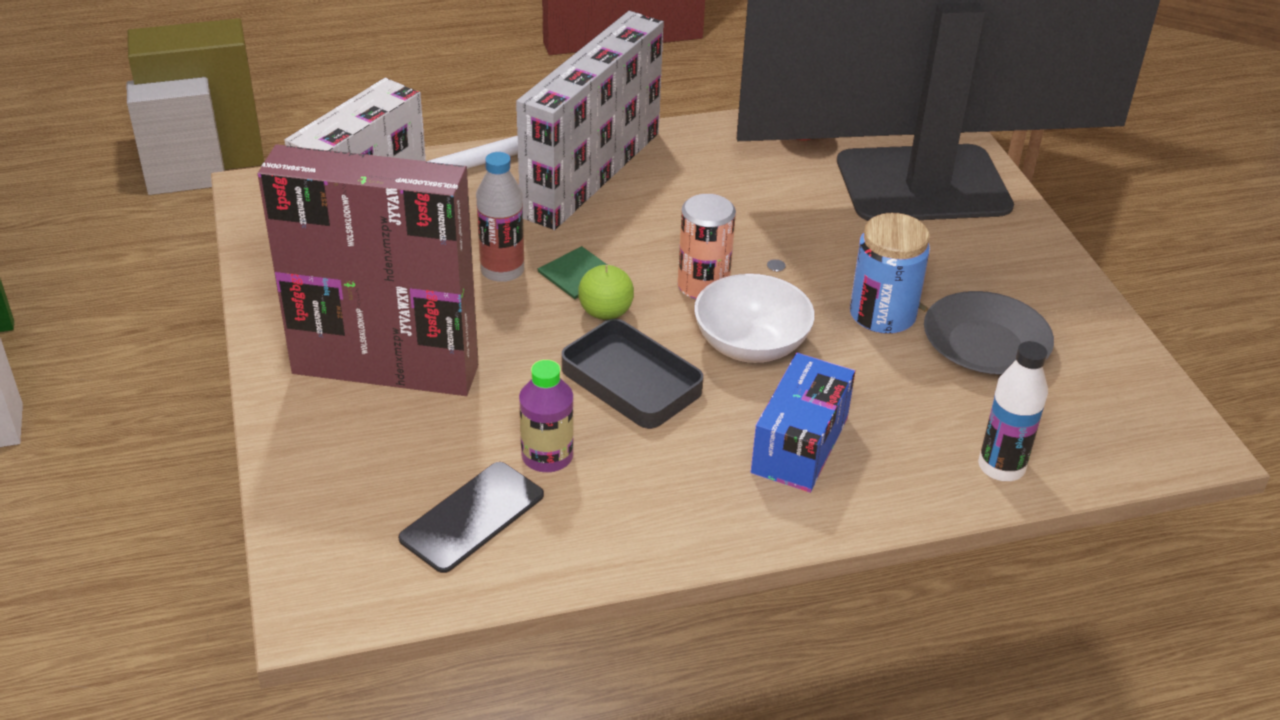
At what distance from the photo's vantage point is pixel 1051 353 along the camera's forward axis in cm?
178.7

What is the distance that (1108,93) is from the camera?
1.983m

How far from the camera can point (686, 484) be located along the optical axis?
5.265 ft

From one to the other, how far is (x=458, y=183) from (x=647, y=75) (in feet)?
1.887

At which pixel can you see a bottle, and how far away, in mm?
(546, 419), 1560 mm

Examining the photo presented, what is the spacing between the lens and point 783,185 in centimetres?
204.2

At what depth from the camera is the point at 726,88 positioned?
13.002 feet

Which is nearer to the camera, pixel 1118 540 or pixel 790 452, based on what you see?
pixel 790 452

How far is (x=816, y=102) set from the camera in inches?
76.37

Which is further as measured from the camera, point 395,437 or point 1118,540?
point 1118,540

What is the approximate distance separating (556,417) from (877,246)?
0.448 metres

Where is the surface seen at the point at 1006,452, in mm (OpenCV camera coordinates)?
(396, 100, 1594)

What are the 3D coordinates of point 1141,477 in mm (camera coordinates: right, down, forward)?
(555, 130, 1632)

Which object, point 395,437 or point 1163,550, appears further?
point 1163,550

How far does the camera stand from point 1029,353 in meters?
1.528

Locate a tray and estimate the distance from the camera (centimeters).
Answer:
[632, 373], 173.5 centimeters

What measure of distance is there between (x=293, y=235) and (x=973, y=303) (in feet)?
2.714

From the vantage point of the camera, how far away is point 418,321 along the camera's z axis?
5.368 feet

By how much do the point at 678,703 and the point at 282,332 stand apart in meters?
1.042
